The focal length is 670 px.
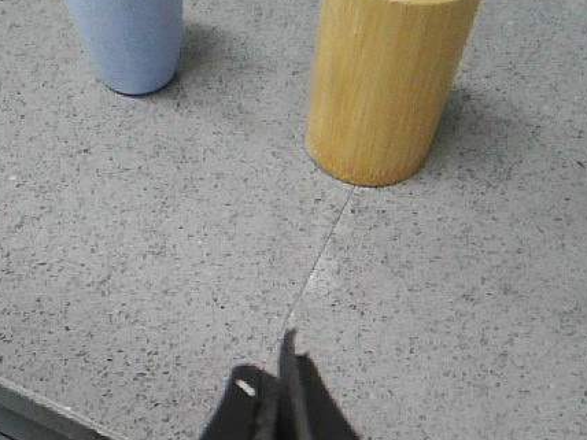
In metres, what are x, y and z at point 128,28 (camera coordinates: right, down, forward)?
(-0.099, -0.115, 0.404)

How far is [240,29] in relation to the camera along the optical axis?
1.681ft

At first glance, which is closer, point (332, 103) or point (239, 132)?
point (332, 103)

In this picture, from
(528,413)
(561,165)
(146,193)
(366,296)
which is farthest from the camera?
(561,165)

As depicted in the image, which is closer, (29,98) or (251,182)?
(251,182)

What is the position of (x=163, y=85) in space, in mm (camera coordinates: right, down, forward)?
(-90, -93, 466)

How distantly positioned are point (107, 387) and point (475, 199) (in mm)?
242

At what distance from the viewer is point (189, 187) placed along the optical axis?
41.3cm

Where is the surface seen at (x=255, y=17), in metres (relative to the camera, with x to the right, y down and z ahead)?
(-0.029, -0.156, 0.523)

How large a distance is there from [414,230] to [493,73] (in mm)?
163

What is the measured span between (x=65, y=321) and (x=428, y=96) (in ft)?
0.748

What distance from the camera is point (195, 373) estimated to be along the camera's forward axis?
0.337 metres

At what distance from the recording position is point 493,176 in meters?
0.432

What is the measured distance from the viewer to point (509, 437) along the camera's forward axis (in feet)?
1.073

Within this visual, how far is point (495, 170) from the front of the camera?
0.436 m

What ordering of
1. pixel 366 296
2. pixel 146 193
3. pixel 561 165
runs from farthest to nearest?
pixel 561 165
pixel 146 193
pixel 366 296

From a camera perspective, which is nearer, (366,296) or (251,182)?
(366,296)

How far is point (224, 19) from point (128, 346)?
0.923 ft

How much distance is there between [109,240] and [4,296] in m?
0.063

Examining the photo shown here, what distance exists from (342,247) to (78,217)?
0.156 meters

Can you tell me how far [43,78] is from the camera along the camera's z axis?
466 millimetres

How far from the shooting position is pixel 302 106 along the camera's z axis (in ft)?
1.519

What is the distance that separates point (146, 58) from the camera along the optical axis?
0.430 m
